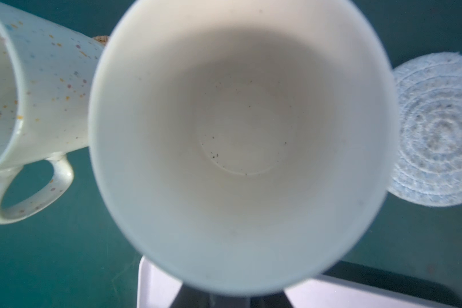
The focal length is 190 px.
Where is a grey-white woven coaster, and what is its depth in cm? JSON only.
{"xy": [446, 128], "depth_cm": 14.7}
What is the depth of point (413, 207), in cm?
16.0
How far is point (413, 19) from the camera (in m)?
0.147
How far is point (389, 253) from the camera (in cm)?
16.6
